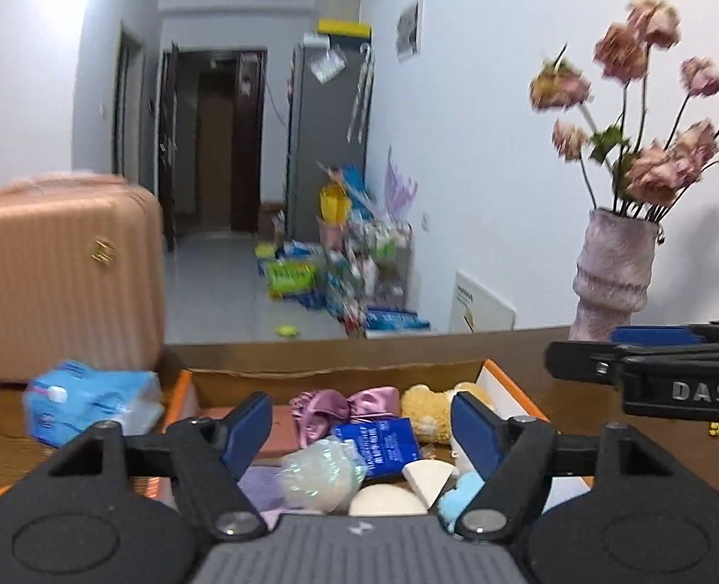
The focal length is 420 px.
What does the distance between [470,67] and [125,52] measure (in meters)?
3.061

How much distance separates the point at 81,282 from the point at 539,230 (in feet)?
3.630

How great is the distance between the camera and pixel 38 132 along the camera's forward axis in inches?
74.92

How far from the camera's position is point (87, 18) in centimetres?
182.6

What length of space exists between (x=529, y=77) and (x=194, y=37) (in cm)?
398.2

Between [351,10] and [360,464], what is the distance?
3703 millimetres

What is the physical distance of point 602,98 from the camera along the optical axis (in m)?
0.805

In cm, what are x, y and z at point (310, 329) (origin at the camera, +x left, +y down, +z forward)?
(28.0, 21.6, 240.6)

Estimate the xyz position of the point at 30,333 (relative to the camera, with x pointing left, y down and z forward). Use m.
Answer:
(0.390, 0.049, 0.387)

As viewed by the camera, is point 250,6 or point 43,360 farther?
point 250,6

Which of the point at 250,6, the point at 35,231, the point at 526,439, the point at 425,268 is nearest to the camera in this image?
the point at 526,439

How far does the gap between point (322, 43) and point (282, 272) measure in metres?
1.632

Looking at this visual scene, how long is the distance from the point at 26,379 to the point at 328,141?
2702mm

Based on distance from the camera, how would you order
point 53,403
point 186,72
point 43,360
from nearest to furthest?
point 53,403
point 43,360
point 186,72

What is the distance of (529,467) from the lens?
76mm

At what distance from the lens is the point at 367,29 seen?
2676mm

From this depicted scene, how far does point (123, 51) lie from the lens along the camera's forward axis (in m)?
2.748

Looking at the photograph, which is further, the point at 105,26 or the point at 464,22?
the point at 105,26

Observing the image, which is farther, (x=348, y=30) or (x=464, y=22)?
(x=348, y=30)

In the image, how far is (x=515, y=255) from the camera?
1242mm

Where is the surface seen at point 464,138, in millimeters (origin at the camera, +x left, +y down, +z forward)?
(-404, -593, 1527)

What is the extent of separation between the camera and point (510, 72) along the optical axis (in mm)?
1172

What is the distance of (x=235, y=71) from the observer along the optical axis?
3.976m
